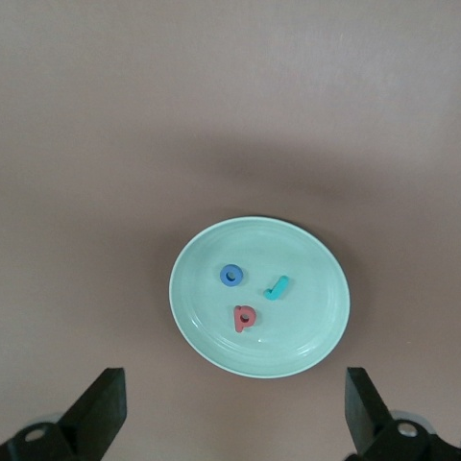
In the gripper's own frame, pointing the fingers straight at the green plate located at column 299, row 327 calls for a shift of 55mm right and 68mm down.
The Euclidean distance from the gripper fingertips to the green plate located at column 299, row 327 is 276mm.
